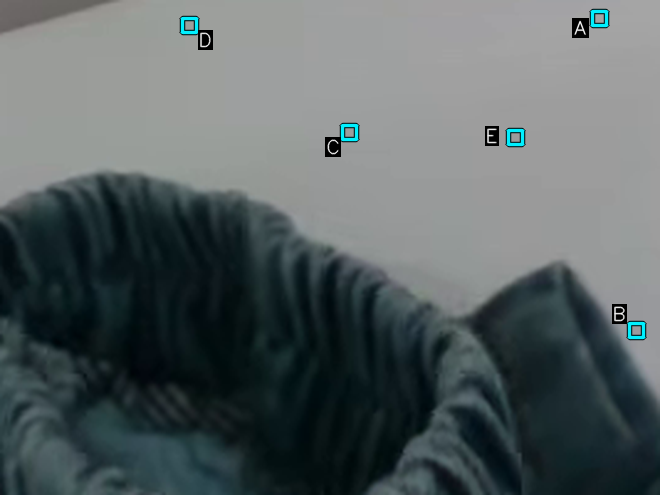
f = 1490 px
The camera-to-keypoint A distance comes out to 32.2 centimetres.
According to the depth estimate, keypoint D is 38.2 centimetres from the camera.
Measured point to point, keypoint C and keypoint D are 7.3 centimetres apart.
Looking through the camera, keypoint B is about 26.9 centimetres away.
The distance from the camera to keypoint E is 30.9 centimetres.
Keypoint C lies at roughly 33.1 centimetres from the camera.
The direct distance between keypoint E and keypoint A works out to 3.4 centimetres.
